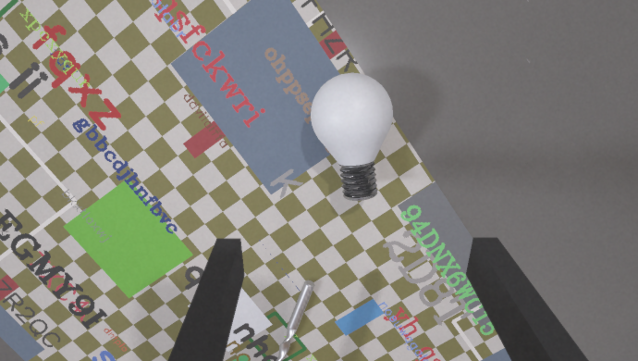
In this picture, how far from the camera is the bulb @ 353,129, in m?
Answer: 0.130 metres
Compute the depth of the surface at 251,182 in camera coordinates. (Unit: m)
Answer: 0.167 metres
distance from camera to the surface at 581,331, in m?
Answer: 0.187 metres
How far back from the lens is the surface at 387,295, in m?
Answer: 0.182 metres
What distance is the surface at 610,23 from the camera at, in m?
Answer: 0.148 metres
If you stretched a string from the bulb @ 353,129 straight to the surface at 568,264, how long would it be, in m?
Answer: 0.124 metres
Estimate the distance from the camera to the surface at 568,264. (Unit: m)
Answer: 0.177 metres
